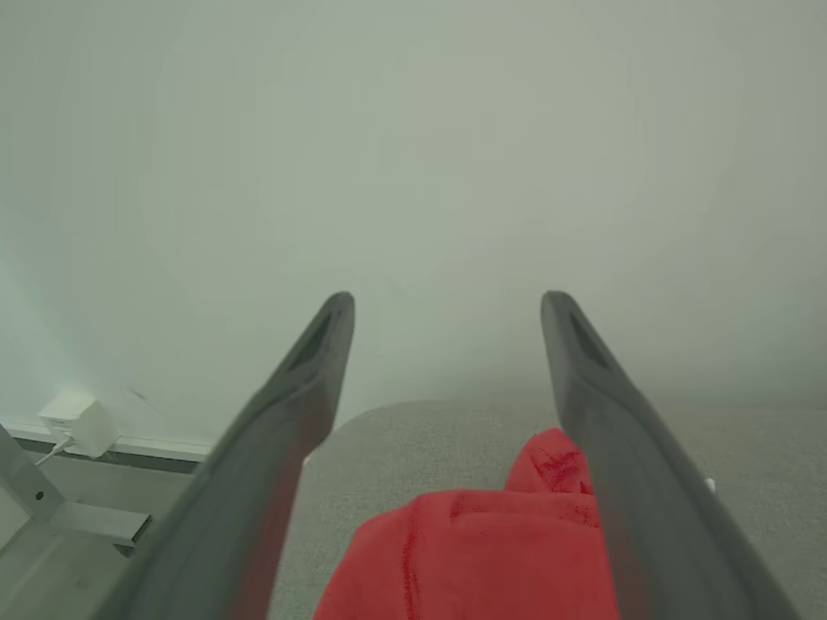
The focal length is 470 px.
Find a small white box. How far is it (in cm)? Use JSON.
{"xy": [76, 419], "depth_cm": 72.2}
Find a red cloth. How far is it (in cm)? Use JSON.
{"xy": [477, 554], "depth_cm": 22.2}
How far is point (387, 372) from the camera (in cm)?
56.7
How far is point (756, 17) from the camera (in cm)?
33.0
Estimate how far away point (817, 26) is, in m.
0.324
